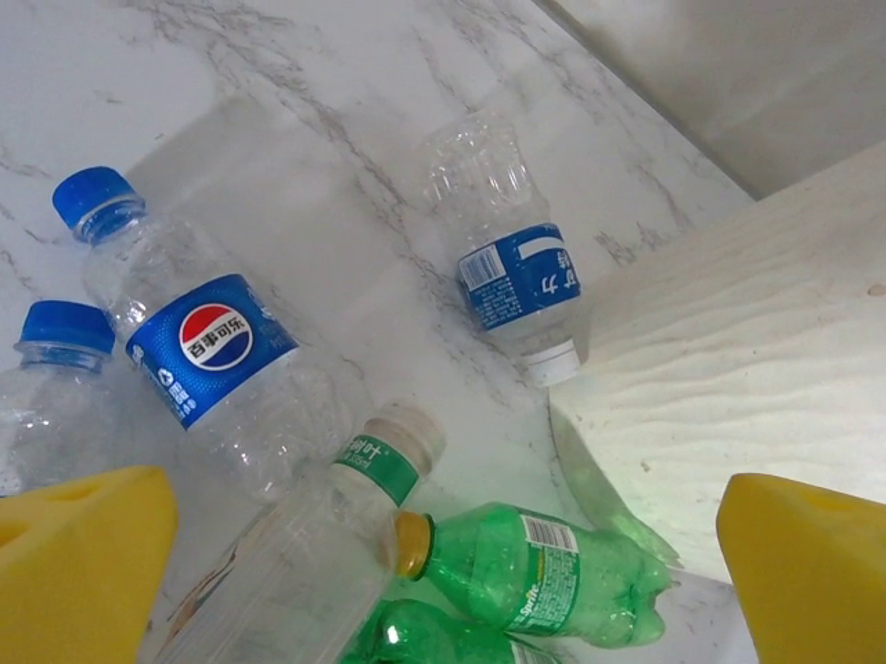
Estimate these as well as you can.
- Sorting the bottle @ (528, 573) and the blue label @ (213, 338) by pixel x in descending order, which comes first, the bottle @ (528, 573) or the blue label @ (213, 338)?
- the bottle
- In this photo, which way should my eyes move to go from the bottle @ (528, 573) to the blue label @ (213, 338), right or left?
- left
